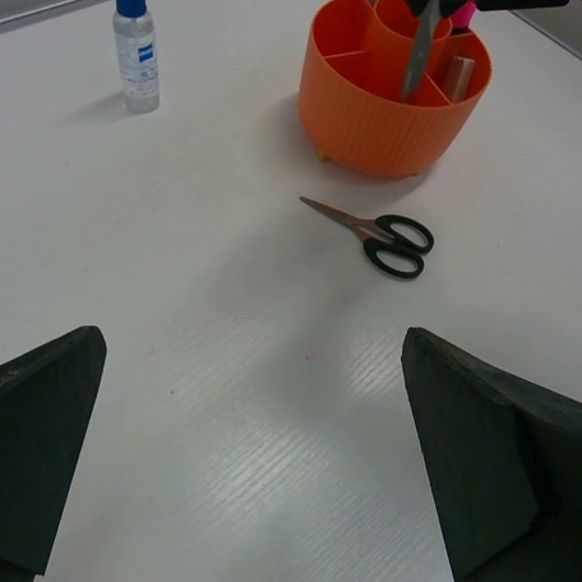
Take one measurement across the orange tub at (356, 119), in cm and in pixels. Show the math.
True size ≈ 13.4 cm
Edge pixels: (307, 45), (460, 127)
Size in the image = √((460 − 307)² + (127 − 45)²) = 174 px
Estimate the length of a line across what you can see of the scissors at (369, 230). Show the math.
True size ≈ 11.1 cm
Edge pixels: (301, 197), (422, 257)
Size in the image = √((422 − 301)² + (257 − 197)²) = 135 px
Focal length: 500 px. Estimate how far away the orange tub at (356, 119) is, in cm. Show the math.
Depth = focal length × true size ÷ size in the image = 500 × 13.4 ÷ 174 = 38.5 cm
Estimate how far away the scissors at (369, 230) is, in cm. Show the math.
Depth = focal length × true size ÷ size in the image = 500 × 11.1 ÷ 135 = 41.1 cm
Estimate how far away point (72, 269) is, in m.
0.362
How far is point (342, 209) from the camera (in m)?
0.422
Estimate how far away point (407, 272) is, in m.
0.393
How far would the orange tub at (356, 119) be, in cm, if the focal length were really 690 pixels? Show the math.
Depth = focal length × true size ÷ size in the image = 690 × 13.4 ÷ 174 = 53.1 cm
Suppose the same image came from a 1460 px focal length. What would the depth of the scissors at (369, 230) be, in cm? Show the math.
Depth = focal length × true size ÷ size in the image = 1460 × 11.1 ÷ 135 = 120.0 cm
